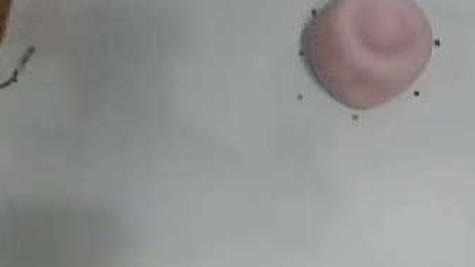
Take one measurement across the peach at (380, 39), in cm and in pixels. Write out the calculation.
True size ≈ 5.8 cm
Edges: (314, 77), (424, 14)
Size in the image = √((424 - 314)² + (77 - 14)²) = 127 px
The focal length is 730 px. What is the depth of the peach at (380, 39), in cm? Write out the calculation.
Distance = focal length · true size / size in the image = 730 · 5.8 / 127 = 33.3 cm
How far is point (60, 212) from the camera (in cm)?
34.7
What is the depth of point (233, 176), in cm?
34.4
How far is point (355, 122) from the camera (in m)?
0.344
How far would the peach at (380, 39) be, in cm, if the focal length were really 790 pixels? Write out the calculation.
Distance = focal length · true size / size in the image = 790 · 5.8 / 127 = 36.1 cm
